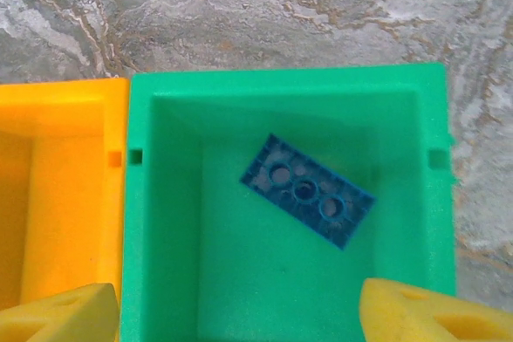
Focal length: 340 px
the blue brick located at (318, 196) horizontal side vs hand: right
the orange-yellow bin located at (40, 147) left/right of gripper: left
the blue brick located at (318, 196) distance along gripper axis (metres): 0.083
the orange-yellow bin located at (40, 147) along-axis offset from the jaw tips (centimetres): 14.5
